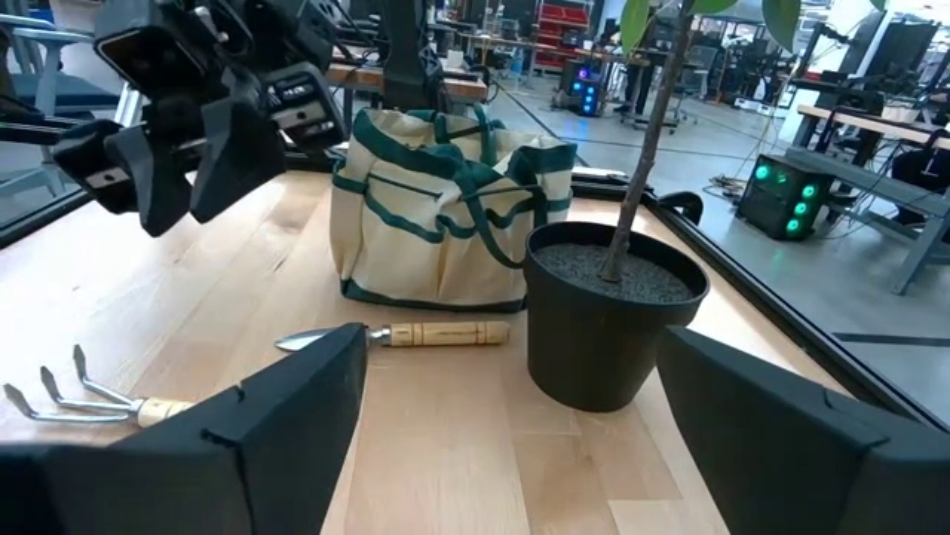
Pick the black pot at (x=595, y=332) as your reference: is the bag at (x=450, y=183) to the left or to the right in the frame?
left

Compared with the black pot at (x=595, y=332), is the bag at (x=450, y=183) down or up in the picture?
up

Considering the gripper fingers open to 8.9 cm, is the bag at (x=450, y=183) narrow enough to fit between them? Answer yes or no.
no

